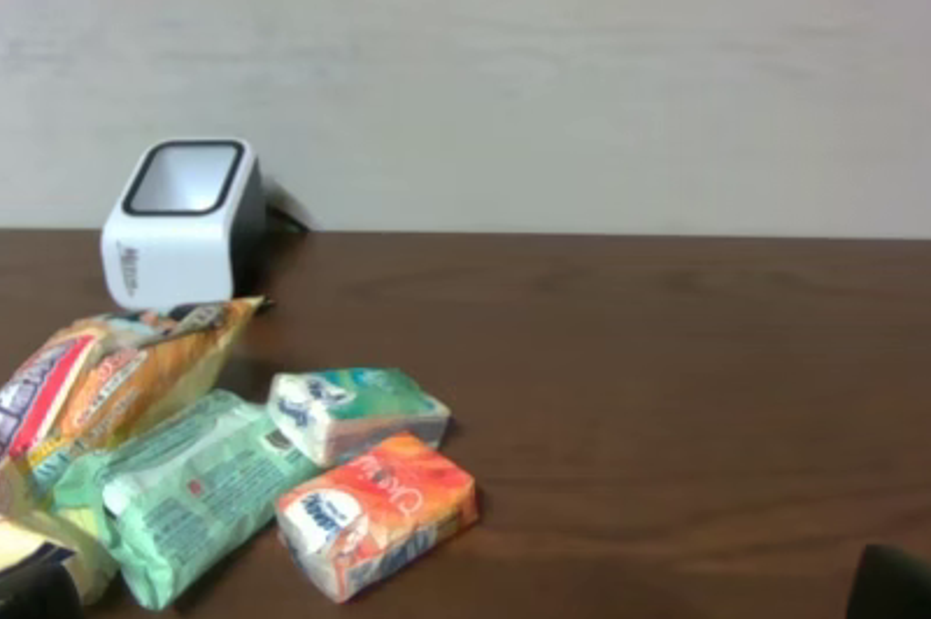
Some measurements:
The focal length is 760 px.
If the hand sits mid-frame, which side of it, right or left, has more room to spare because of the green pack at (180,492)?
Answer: Right
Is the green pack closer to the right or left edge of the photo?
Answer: Left
